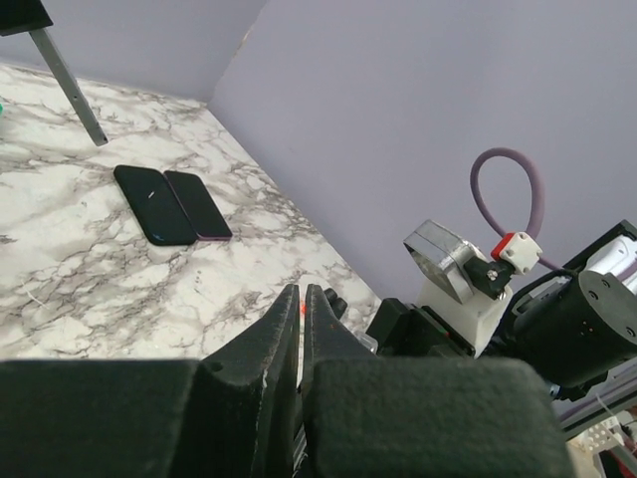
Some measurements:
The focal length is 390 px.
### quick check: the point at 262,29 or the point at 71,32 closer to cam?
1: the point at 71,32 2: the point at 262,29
1

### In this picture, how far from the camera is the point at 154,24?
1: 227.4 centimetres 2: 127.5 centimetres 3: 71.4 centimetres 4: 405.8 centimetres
3

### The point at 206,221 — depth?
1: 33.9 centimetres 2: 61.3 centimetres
2

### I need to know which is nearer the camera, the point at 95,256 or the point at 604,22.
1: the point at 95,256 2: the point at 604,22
1

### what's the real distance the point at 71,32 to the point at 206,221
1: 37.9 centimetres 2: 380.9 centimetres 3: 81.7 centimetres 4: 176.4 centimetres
1

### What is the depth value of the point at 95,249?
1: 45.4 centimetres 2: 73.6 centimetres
1

